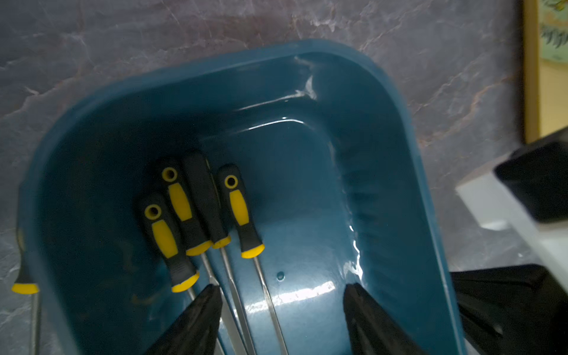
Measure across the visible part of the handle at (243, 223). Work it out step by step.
Actual span ≈ 6.2 cm
Edge pixels: (224, 165), (254, 257)
Span in pixels = √((254 − 224)² + (257 − 165)²) = 97 px
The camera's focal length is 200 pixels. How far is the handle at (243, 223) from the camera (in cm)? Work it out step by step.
Distance = focal length × actual span ÷ span in pixels = 200 × 6.2 ÷ 97 = 12.8 cm
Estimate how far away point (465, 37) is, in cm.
19.4
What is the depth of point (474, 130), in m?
0.199
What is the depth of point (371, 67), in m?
0.095
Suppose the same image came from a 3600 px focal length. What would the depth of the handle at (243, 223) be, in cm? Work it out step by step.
Distance = focal length × actual span ÷ span in pixels = 3600 × 6.2 ÷ 97 = 230.1 cm
